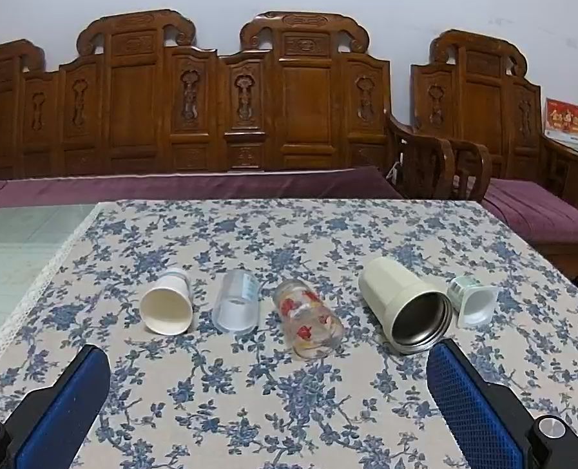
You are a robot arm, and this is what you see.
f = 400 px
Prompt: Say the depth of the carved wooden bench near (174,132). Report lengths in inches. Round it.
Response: The depth is 59 inches.

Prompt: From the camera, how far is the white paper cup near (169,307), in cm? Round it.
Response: Approximately 49 centimeters.

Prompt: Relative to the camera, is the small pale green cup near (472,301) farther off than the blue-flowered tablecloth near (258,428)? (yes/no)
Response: Yes.

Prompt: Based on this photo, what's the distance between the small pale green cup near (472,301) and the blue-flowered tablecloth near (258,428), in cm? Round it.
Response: Around 34 centimeters.

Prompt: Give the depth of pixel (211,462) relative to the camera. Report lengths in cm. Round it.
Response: It's 33 centimeters away.

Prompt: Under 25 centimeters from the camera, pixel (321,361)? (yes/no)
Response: No.

